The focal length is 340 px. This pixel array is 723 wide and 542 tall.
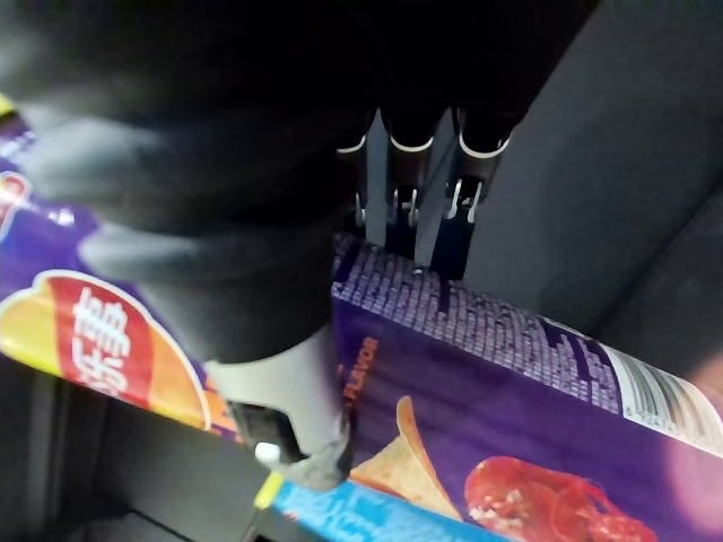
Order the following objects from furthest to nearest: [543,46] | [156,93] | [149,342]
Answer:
1. [149,342]
2. [543,46]
3. [156,93]

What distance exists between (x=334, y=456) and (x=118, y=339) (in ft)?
0.210

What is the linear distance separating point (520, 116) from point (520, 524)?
10.9cm

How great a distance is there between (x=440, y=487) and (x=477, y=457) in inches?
0.52

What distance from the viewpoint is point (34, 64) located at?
0.118ft

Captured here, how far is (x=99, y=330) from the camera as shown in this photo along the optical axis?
0.293ft

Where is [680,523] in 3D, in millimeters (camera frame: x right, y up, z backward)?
(92, -67, -91)

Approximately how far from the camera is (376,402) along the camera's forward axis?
9.3cm

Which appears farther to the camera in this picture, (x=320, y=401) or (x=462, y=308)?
(x=462, y=308)

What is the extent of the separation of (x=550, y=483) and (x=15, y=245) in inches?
6.07

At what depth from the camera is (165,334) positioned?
89 millimetres

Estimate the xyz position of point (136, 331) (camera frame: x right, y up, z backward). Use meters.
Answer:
(-0.057, -0.012, -0.089)

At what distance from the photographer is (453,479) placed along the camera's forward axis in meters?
0.093

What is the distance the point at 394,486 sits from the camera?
9.4 cm

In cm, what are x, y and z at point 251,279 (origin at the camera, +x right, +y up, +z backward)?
(-1.6, 0.1, -5.3)

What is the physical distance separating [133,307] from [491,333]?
101 mm

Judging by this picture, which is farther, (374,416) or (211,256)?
(374,416)

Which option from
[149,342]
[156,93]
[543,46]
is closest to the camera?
[156,93]

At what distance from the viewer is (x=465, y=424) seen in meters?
0.092

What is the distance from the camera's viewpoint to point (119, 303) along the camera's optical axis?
8.8cm

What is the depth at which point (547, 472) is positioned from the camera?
3.61 inches

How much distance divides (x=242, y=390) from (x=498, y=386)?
6.9 cm

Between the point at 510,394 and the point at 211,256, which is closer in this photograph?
the point at 211,256
